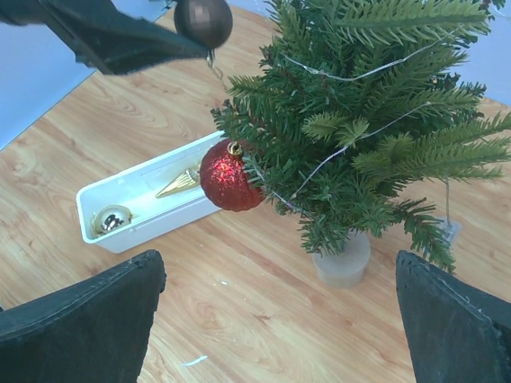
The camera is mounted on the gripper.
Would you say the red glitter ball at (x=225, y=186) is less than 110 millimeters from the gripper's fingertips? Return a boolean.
false
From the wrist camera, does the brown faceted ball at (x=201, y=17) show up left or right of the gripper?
left
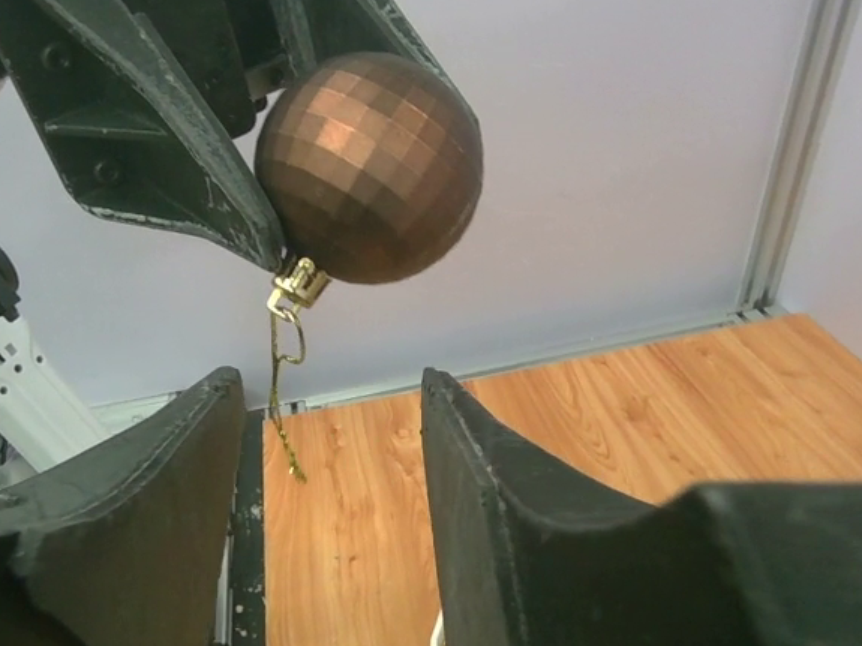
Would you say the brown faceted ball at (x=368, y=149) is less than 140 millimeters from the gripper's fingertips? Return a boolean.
true
